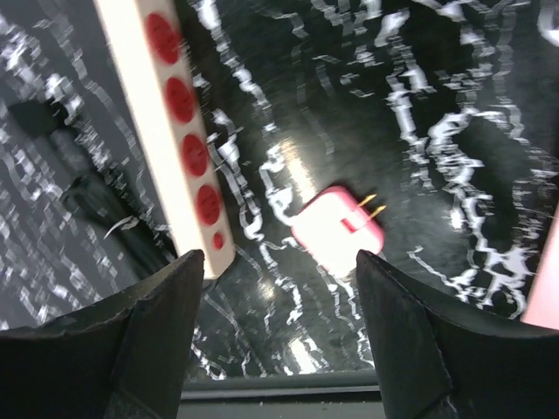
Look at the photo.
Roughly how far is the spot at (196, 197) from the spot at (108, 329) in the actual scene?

22.3 cm

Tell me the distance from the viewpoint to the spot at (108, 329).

6.9 cm

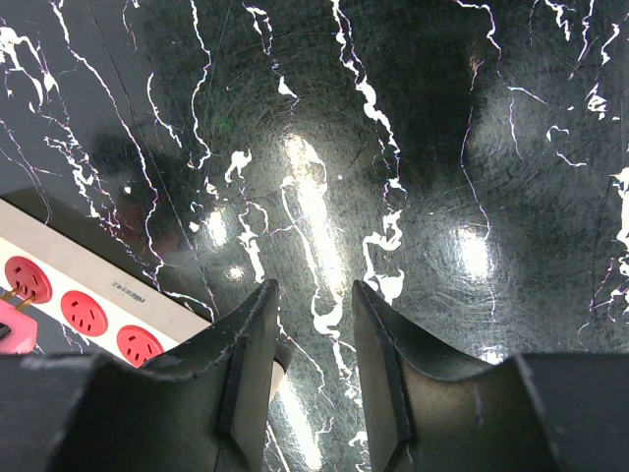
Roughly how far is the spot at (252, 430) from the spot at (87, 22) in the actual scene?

22.2 cm

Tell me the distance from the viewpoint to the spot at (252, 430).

9.2 cm

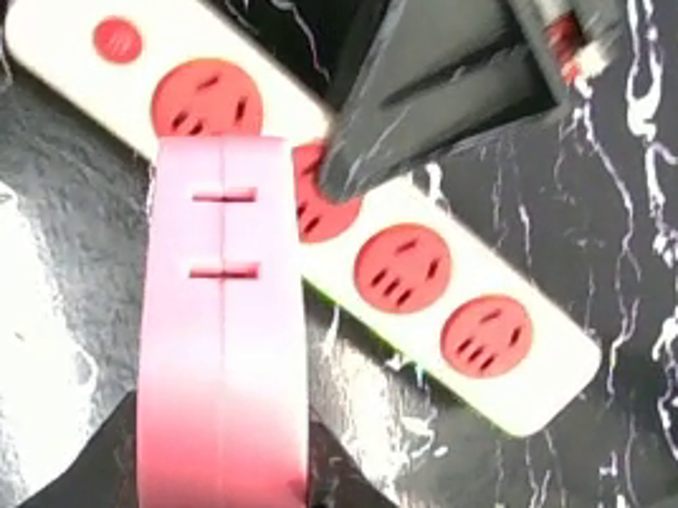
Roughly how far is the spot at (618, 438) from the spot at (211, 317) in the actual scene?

38.2 cm

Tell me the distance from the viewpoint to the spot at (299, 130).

32.6 cm

